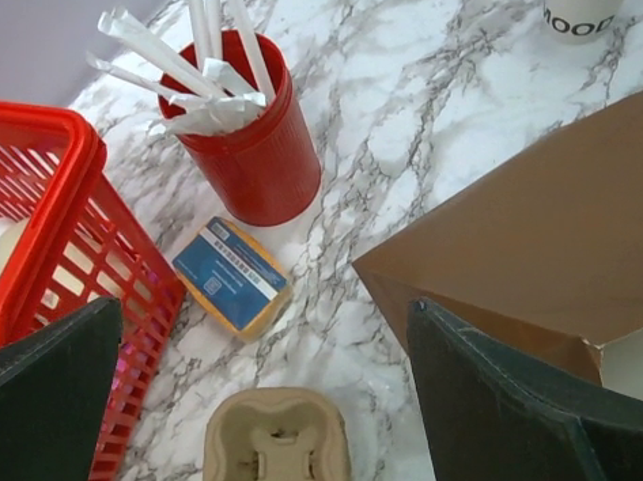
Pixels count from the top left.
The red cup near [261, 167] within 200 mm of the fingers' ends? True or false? false
